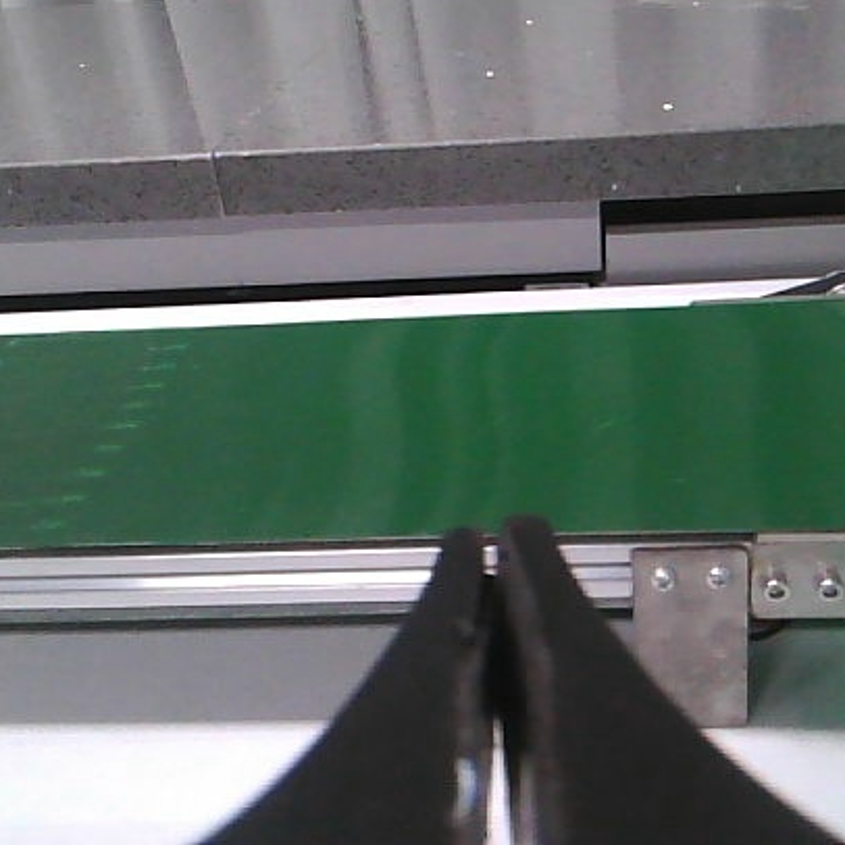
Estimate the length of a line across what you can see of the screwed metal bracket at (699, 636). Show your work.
Real size ≈ 3.3 cm
Edges: (635, 636), (748, 636)
Size in pixels = 748 − 635 = 113 px
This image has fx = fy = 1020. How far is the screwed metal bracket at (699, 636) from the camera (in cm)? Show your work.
Depth = focal length × real size ÷ size in pixels = 1020 × 3.3 ÷ 113 = 29.8 cm
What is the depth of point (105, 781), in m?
0.322
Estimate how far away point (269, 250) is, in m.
0.623
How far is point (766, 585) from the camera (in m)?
0.291
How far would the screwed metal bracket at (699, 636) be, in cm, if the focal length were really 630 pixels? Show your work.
Depth = focal length × real size ÷ size in pixels = 630 × 3.3 ÷ 113 = 18.4 cm
